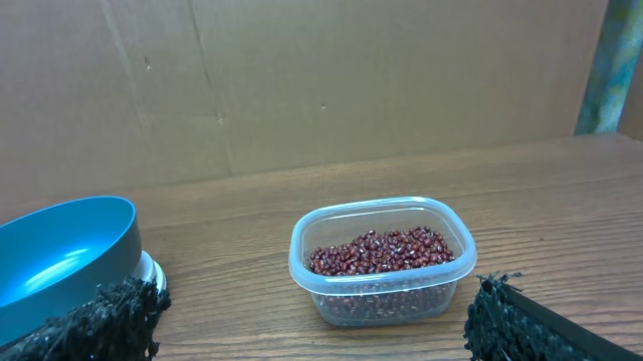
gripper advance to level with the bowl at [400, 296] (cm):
13
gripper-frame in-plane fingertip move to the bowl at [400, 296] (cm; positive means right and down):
[7, 13]
